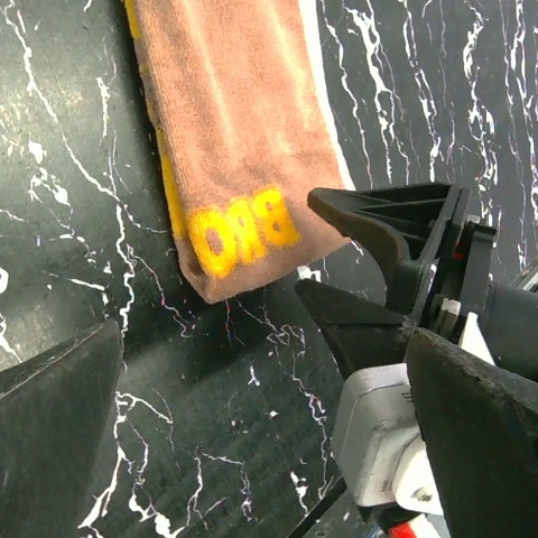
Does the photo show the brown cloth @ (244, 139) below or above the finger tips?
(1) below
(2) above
(2)

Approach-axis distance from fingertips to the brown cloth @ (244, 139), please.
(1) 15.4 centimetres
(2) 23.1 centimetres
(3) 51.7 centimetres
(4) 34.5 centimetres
(1)

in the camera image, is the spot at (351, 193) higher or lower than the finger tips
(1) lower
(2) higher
(2)

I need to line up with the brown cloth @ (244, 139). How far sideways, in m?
Left 0.012 metres.

